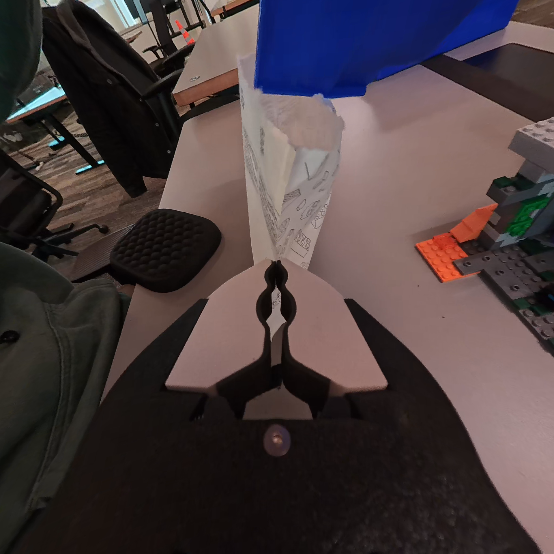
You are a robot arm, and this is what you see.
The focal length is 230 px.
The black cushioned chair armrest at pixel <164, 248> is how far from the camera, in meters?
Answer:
0.319 meters.
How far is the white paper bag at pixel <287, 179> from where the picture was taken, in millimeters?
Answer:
94 millimeters.
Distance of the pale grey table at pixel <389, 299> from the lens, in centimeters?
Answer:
21.5 centimeters.
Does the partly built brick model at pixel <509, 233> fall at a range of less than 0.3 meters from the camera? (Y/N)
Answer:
Y.
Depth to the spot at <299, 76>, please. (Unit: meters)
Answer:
0.101 meters.
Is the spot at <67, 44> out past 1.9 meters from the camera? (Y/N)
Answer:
N.
